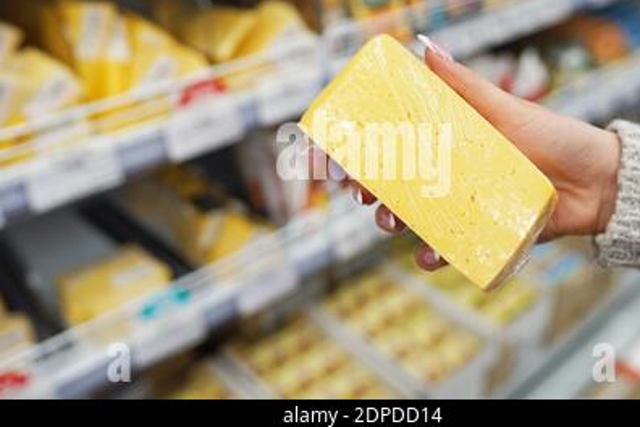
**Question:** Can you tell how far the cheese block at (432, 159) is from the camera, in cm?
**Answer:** Approximately 56.1 centimetres.

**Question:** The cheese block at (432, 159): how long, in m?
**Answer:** It comes to about 0.130 metres.

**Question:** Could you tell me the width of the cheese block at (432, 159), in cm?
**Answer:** Around 6.6 centimetres across.

